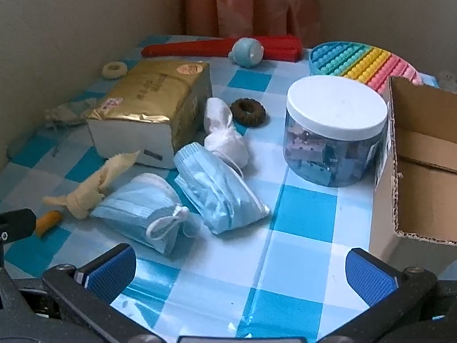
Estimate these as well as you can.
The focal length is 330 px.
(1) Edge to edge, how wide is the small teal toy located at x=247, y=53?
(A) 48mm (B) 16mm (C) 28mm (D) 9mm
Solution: A
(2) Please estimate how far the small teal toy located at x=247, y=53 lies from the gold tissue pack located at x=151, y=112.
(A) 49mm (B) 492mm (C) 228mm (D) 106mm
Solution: C
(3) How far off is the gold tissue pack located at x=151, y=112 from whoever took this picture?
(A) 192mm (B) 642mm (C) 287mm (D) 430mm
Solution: C
